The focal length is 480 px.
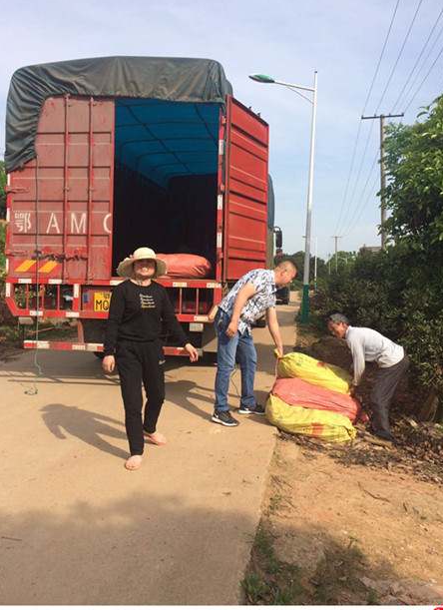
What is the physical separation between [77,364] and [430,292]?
17.7ft

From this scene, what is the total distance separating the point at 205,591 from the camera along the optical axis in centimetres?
235

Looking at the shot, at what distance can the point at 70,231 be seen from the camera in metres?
5.90

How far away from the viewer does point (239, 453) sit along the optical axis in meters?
4.10

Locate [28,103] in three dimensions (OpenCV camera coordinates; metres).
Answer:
(-2.34, -2.44, 5.74)

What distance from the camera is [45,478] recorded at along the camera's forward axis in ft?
11.8

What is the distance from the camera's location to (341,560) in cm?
269

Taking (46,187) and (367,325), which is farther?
(367,325)

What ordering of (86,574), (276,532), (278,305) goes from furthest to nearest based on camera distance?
(278,305) > (276,532) > (86,574)

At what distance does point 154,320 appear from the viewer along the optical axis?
3989 millimetres

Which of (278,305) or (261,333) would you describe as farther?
(278,305)

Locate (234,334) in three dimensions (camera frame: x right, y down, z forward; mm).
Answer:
(132, 293, 4763)

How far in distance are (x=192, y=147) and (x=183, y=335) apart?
5383 millimetres

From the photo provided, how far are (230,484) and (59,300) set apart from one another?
3.47 meters

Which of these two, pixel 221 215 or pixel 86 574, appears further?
pixel 221 215

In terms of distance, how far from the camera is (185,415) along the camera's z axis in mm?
5111

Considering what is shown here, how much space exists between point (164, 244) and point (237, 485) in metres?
7.30

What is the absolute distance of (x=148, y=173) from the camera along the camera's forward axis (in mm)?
9524

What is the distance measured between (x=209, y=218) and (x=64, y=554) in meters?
8.41

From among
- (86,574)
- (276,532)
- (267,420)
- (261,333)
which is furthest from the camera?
(261,333)

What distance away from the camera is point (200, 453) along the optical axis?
13.4 feet

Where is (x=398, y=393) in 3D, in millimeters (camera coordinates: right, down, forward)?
(2076, 1039, 5717)

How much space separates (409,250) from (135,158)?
5.27m
